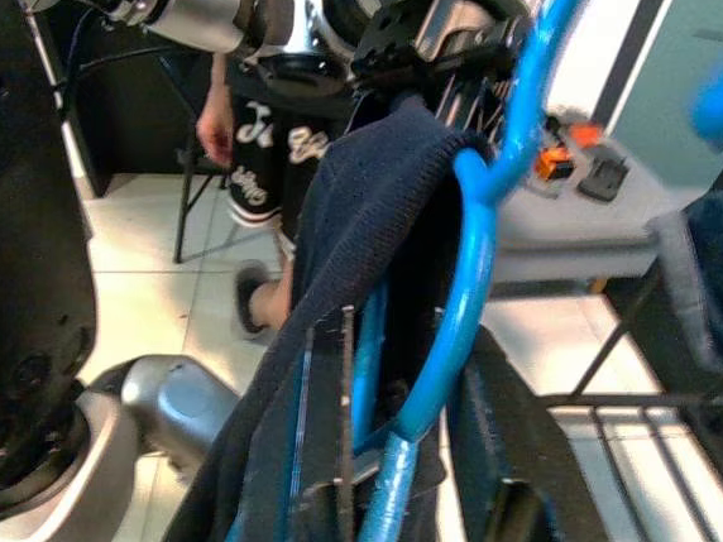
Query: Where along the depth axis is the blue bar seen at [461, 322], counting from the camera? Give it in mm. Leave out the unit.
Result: 82
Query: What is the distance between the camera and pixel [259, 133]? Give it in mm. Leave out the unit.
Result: 792
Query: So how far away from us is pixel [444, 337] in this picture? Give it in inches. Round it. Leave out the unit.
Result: 3
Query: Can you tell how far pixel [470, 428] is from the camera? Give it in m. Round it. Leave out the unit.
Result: 0.08
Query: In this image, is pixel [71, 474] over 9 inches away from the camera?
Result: Yep
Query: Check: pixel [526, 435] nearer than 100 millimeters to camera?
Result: Yep
